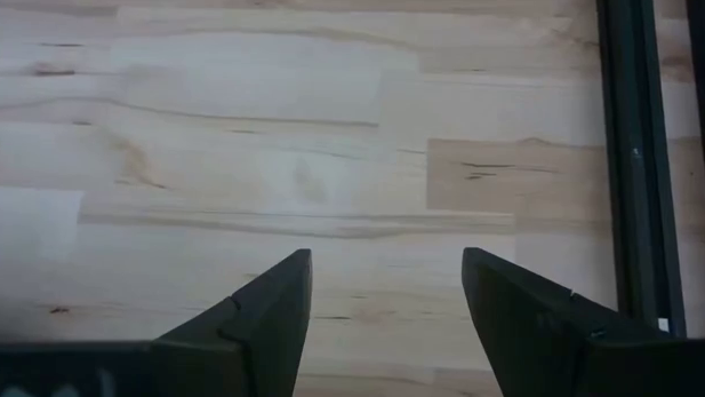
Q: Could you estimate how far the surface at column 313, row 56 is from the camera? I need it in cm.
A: 24.3 centimeters
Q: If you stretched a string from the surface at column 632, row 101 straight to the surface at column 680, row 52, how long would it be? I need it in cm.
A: 6.0 centimeters
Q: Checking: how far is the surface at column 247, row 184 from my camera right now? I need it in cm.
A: 22.9 centimeters
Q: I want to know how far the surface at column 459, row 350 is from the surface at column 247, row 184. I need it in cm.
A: 15.7 centimeters
